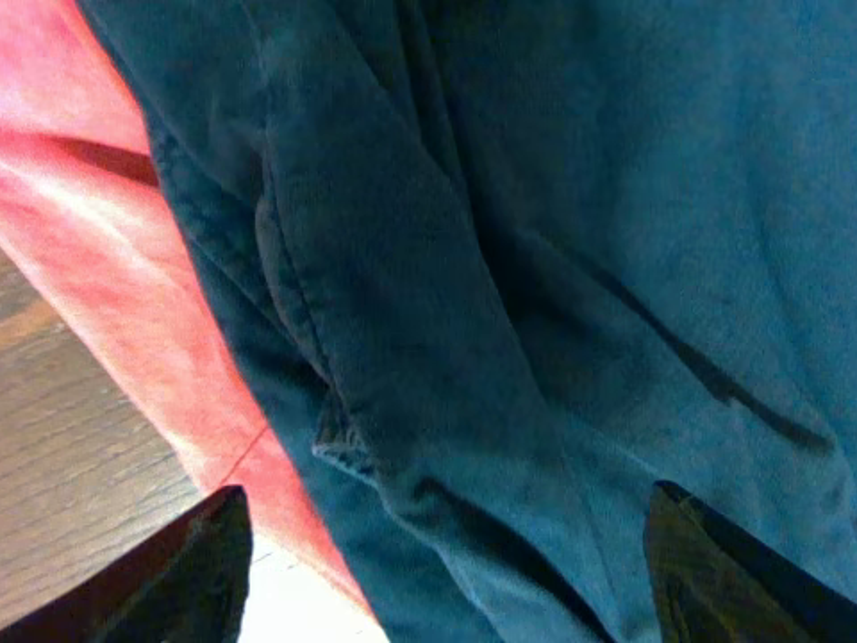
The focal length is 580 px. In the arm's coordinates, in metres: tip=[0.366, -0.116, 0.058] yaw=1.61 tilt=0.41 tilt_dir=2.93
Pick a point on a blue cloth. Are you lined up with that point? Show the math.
Blue cloth: at (606, 234)
Spot straight below the gripper: (431, 487)
Gap right in the image ≈ 0.043 m
Gap up in the image ≈ 0.053 m
Image right, in the arm's axes = (cos(yaw), sin(yaw)) = (cos(1.61), sin(1.61)) = (-0.039, 0.999)
Image up, in the arm's axes = (-sin(yaw), cos(yaw)) = (-0.999, -0.039)
Move = gap right × image right + gap up × image up = 0.043 × (-0.039, 0.999) + 0.053 × (-0.999, -0.039) = (-0.055, 0.041) m
Goal = tip + move = (0.366, -0.116) + (-0.055, 0.041) = (0.311, -0.075) m
Length of the move = √((-0.055)² + 0.041²) = 0.069 m
Lined up (within 0.02 m)? 0.069 ≥ 0.02, so no
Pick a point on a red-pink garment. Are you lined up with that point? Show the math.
Red-pink garment: at (4, 90)
Spot straight below the gripper: (431, 487)
Gap right in the image ≈ -0.102 m
Gap up in the image ≈ 0.088 m
Image right, in the arm's axes = (cos(yaw), sin(yaw)) = (cos(1.61), sin(1.61)) = (-0.039, 0.999)
Image up, in the arm's axes = (-sin(yaw), cos(yaw)) = (-0.999, -0.039)
Move = gap right × image right + gap up × image up = -0.102 × (-0.039, 0.999) + 0.088 × (-0.999, -0.039) = (-0.084, -0.105) m
Goal = tip + move = (0.366, -0.116) + (-0.084, -0.105) = (0.282, -0.221) m
Length of the move = √((-0.084)² + (-0.105)²) = 0.134 m
Lined up (within 0.02 m)? 0.134 ≥ 0.02, so no
